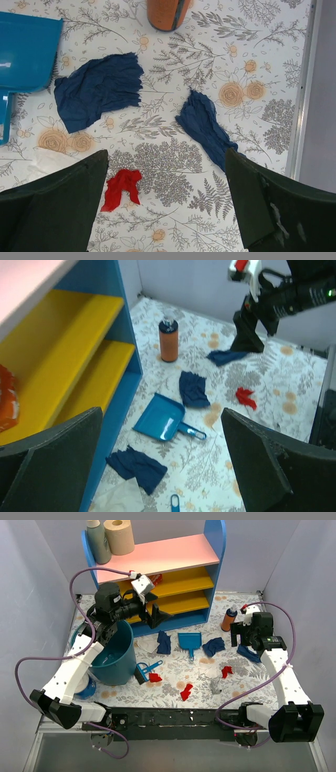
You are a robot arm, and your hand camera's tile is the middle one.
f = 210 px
Query: Where along the depth axis is the dark blue scrap seen at (137, 466), counting from the camera? Round it.
Result: 0.49 meters
Query: What depth does the camera see pixel (115, 349) at? Round it.
Result: 0.52 meters
Query: Tell me if pixel (37, 490) is farther away than pixel (56, 400). (Y/N)
Result: N
Query: Between the dark blue scrap seen at (137, 466) and pixel (257, 426), what's the distance? Round it.
Result: 0.44 meters
Query: Pixel (120, 298) or pixel (314, 374): which one is nearer the camera?
Result: Pixel (120, 298)
